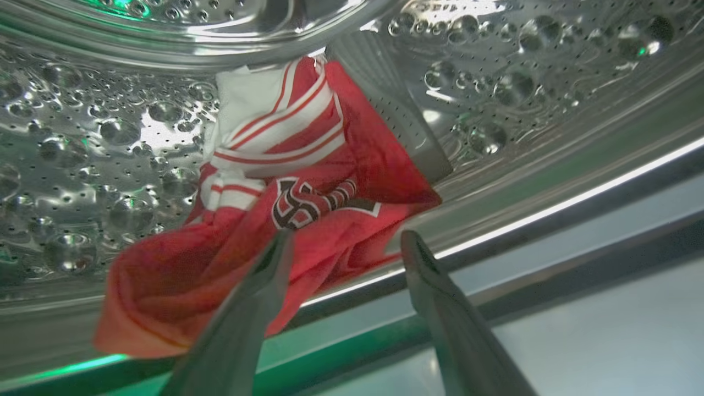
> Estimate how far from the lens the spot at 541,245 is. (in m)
roughly 0.102 m
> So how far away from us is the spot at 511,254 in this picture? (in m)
roughly 0.104 m
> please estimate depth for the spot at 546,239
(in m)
roughly 0.101 m
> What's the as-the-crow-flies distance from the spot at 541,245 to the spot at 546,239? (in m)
roughly 0.003 m
